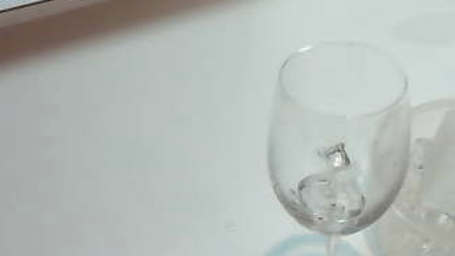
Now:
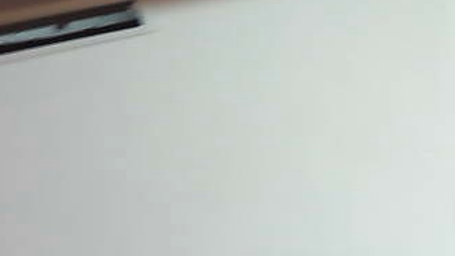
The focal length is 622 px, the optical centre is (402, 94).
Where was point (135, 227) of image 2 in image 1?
out of view
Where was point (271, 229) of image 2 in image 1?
out of view
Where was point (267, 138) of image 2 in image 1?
[69, 229]
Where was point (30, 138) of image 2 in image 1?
out of view
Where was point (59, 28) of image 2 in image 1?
out of view
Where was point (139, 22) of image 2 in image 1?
out of view
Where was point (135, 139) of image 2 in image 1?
out of view
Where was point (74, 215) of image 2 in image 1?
out of view
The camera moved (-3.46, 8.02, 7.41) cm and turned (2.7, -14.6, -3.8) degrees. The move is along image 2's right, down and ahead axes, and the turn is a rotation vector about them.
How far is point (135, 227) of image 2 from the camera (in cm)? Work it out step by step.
Same point in image 1: out of view, so can't triangulate
Depth by eye ≈ 36.6 cm
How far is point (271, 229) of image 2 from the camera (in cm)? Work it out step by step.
Same point in image 1: out of view, so can't triangulate
Depth by eye ≈ 36.5 cm
